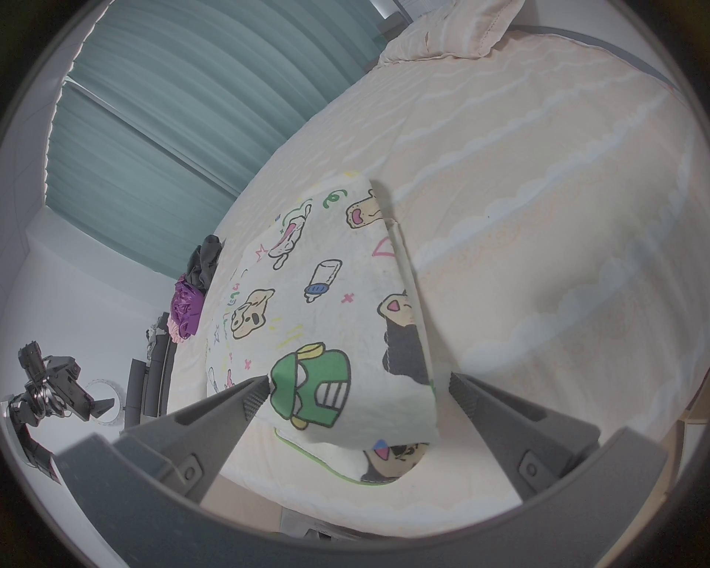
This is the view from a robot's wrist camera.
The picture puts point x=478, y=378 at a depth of 8.0 centimeters.
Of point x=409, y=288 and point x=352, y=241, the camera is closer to point x=409, y=288.
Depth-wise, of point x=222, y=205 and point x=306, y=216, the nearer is point x=306, y=216.
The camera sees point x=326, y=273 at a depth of 13.6 centimeters.
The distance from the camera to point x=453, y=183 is 13.4 centimeters.
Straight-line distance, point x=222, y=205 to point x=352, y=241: 189.9 centimeters.
